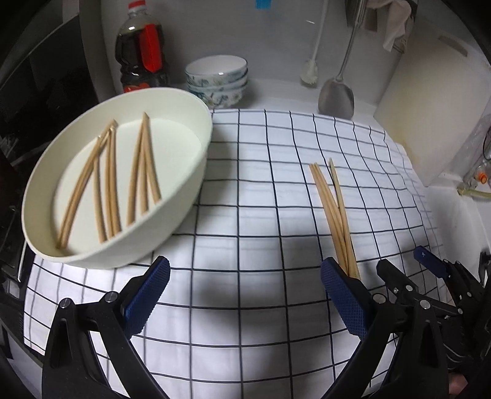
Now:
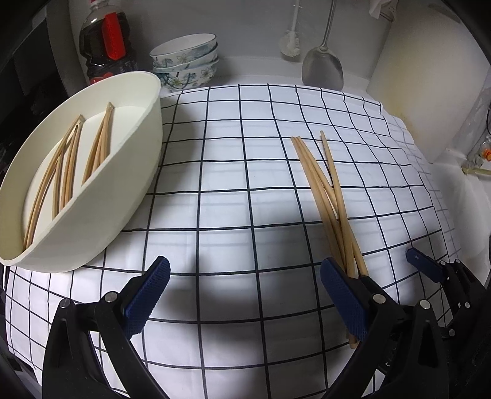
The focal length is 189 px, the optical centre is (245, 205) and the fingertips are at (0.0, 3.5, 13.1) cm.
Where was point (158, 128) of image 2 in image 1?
[205, 153]
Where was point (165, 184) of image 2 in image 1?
[208, 197]
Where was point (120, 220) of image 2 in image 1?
[173, 227]
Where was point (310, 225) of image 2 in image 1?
[322, 237]
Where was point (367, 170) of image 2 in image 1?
[368, 194]
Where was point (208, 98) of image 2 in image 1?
[239, 121]
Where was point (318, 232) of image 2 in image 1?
[328, 242]
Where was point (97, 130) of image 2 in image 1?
[136, 139]
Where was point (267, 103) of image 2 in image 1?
[289, 130]
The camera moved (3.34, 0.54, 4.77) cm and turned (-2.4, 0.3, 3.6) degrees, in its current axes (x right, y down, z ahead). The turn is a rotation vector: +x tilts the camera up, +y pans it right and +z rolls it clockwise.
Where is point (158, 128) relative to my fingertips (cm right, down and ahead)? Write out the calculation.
Match in image 1: (205, 153)
Lens distortion: too large to triangulate
Depth by eye: about 15.3 cm
Right of the camera: about -8.2 cm
Down from the camera: about -7.2 cm
From the fingertips = (right, down, depth) - fingertips = (-8.2, -7.2, 15.3) - (0.0, 3.5, 13.1) = (-8.2, -10.7, 2.2) cm
Would closing now pinch that exact spot? no
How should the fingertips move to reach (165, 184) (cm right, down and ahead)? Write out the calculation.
Match in image 1: (208, 197)
Lens distortion: too large to triangulate
Depth by eye: about 18.0 cm
Right of the camera: about -8.2 cm
Down from the camera: about -2.1 cm
From the fingertips = (right, down, depth) - fingertips = (-8.2, -2.1, 18.0) - (0.0, 3.5, 13.1) = (-8.2, -5.6, 4.9) cm
Would closing now pinch that exact spot? no
